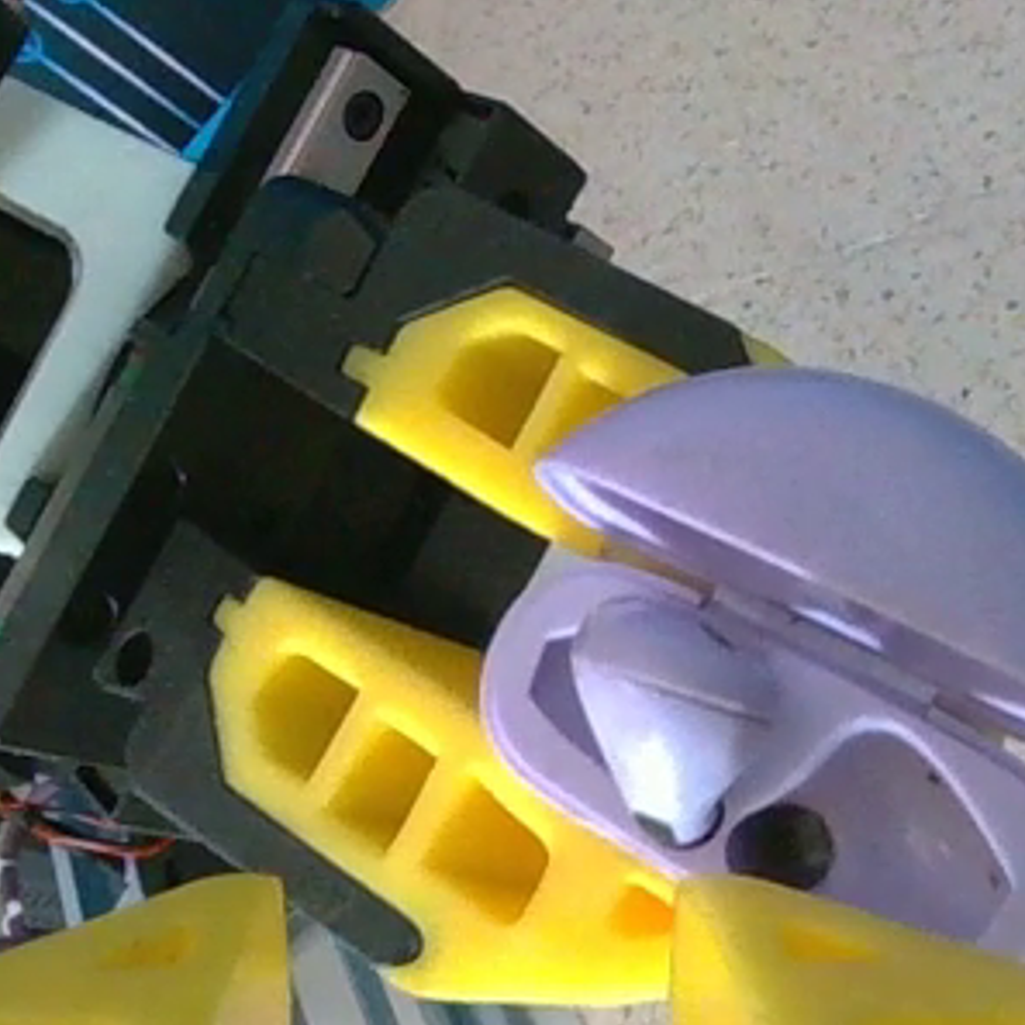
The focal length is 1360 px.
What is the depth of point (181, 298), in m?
0.16
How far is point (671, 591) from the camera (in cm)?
10.8
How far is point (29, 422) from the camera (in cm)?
15.8
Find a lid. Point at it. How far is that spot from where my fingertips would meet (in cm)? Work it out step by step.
Where the fingertips would meet: pixel (477, 940), depth ≈ 9.3 cm
Lid: pixel (833, 495), depth ≈ 9.2 cm
Forward = object depth - fingertip depth = 9.2 - 9.3 = -0.1 cm
Right of the fingertips ≈ 2.4 cm
Down from the fingertips ≈ -3.1 cm
Total distance = sqrt(forward^2 + right^2 + down^2) = sqrt((-0.1)^2 + 2.4^2 + (-3.1)^2) = 3.9 cm
